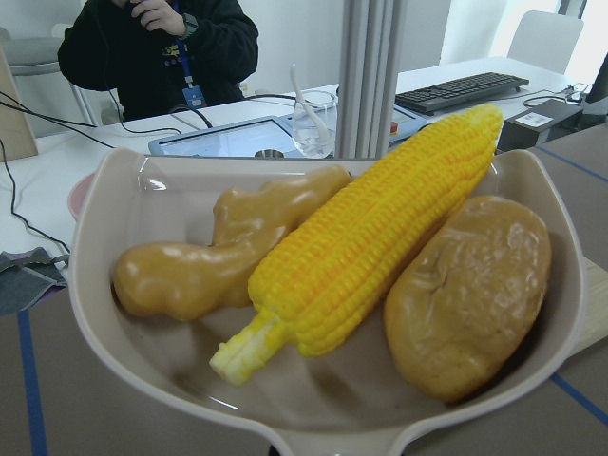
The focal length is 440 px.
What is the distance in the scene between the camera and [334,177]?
23.4 centimetres

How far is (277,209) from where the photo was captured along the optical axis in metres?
0.216

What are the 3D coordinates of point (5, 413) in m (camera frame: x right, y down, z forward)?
(-0.235, 0.144, 0.344)

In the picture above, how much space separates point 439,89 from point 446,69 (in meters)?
0.290

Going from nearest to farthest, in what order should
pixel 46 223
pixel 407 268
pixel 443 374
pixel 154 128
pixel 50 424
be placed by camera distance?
pixel 443 374 < pixel 407 268 < pixel 50 424 < pixel 46 223 < pixel 154 128

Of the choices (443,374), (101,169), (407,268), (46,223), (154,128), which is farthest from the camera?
(154,128)

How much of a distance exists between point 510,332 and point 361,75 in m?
0.376

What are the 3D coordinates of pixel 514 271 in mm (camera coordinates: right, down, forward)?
(83, 16, 176)

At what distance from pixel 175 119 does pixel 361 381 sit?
3.378 feet

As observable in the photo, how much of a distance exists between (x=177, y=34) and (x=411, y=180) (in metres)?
1.070

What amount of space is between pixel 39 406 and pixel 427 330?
1.087 ft

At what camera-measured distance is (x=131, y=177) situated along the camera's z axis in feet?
0.809

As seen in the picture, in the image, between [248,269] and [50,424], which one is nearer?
[248,269]

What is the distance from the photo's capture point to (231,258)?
0.204 metres

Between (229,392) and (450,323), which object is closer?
(450,323)

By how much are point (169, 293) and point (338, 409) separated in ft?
0.301

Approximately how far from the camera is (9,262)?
2.062 ft

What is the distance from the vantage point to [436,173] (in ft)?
0.681

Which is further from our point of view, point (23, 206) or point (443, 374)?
point (23, 206)

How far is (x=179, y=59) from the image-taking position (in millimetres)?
1170

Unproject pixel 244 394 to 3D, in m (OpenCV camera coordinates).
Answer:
(-0.027, 0.074, 0.199)

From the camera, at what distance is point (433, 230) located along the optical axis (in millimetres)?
205

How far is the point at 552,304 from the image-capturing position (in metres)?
0.195
